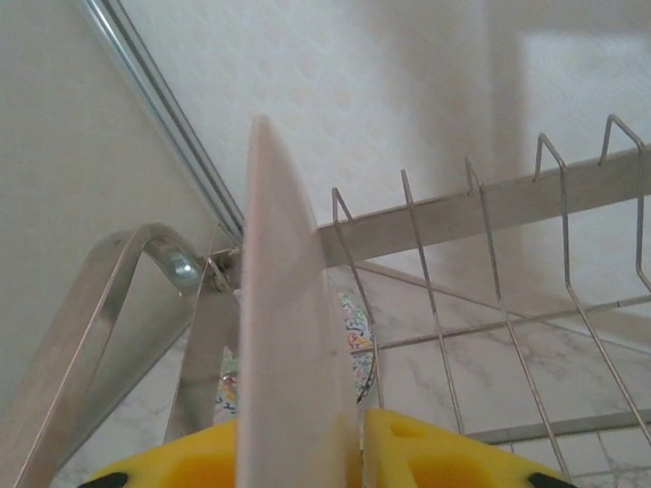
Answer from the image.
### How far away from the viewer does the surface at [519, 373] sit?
~19.8in

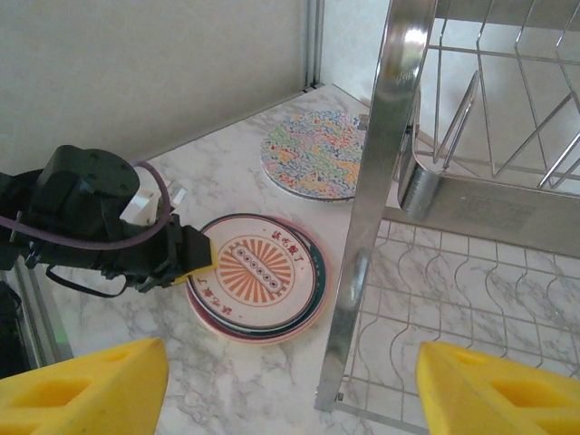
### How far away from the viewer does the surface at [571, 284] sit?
~19.2in

